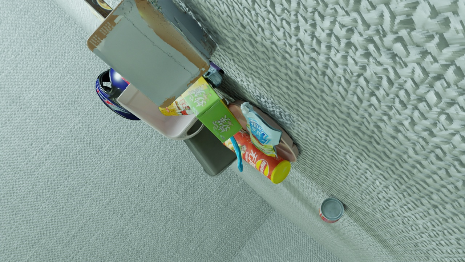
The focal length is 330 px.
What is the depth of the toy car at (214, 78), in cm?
78.6
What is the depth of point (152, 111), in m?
1.09
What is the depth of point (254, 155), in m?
0.91
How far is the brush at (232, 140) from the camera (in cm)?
90.3
